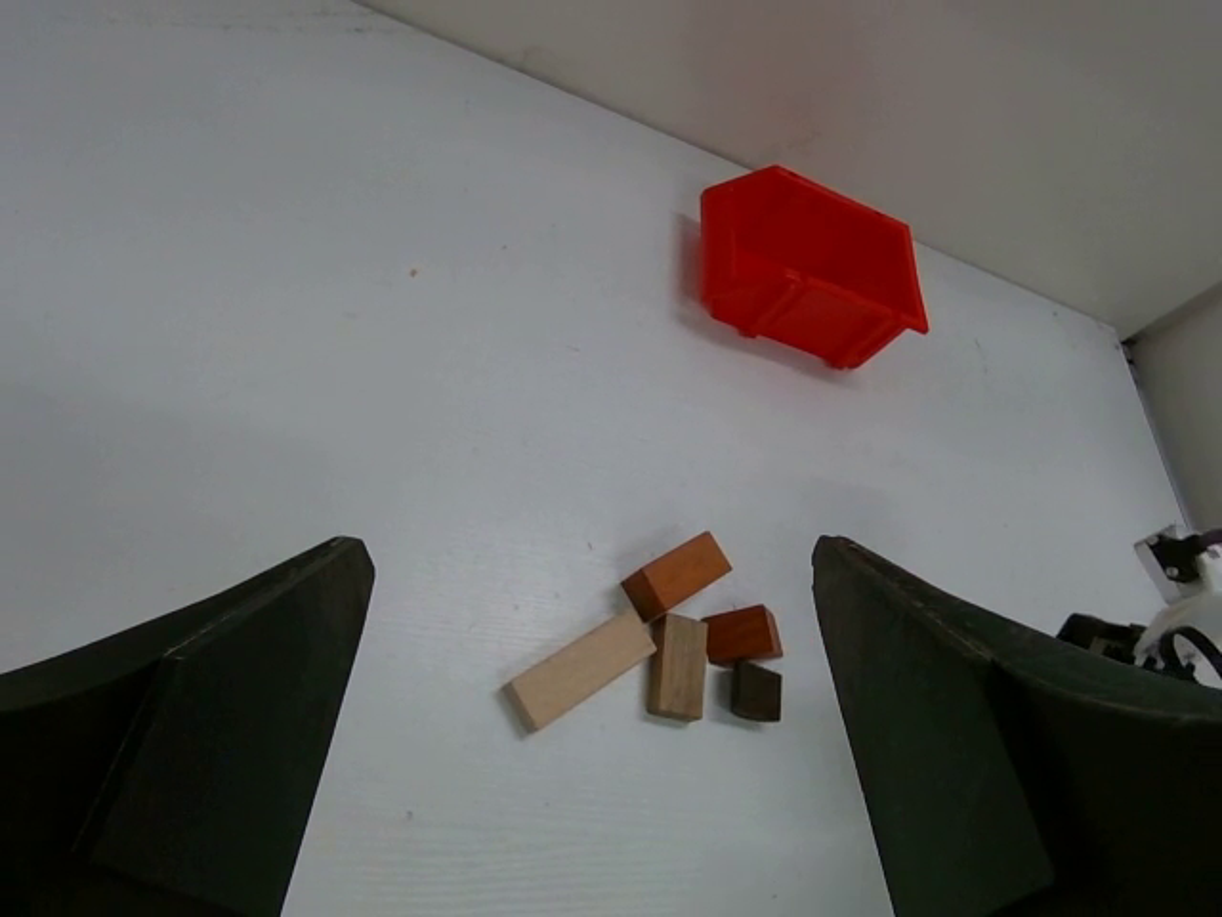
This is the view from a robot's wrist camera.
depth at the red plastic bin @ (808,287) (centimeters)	55.8
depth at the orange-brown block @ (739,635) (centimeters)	46.8
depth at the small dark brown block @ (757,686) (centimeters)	45.6
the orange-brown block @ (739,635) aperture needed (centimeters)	2.9
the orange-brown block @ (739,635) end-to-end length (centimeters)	4.4
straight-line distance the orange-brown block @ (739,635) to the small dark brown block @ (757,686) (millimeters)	33
